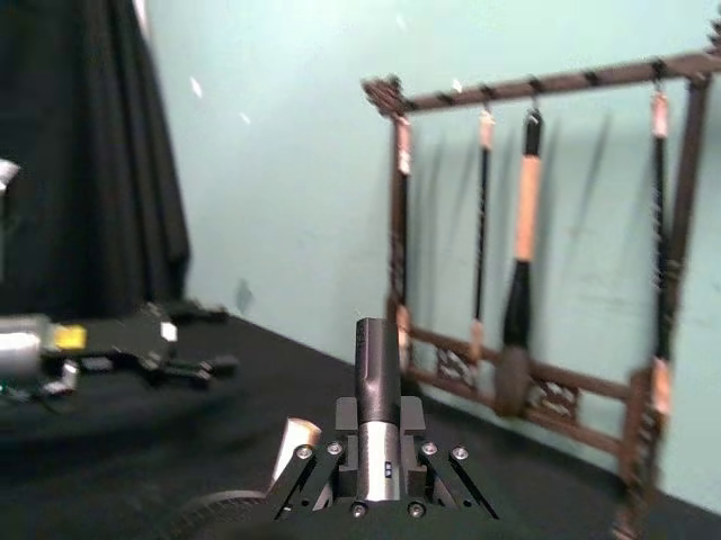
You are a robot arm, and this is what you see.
- camera to the rack at (x=548, y=86) distance pls
Answer in inches. Reply in plain English.
- I'd estimate 13.2 in.
- Give the depth of point (x=427, y=189) relative to the camera. Answer in inches. Reply in plain English.
- It's about 20.1 in away.
- Compared with point (x=254, y=478), is point (x=187, y=147) farther from the camera? Answer yes or no.
- yes
- What depth would a depth sensor at the camera report for point (x=69, y=329)? Answer in inches. Reply in plain English.
- About 14.5 in.
- How far is point (x=254, y=478) to the rack at (x=548, y=86)? Answer in inches. Reply in plain English.
- approx 16.2 in
- Does point (x=187, y=28) lie beyond 16 in of the camera? Answer yes or no.
- yes
- How far away from the viewer does point (x=570, y=230) sit? Answer in inches. Reply in plain English.
- Looks like 15.7 in.
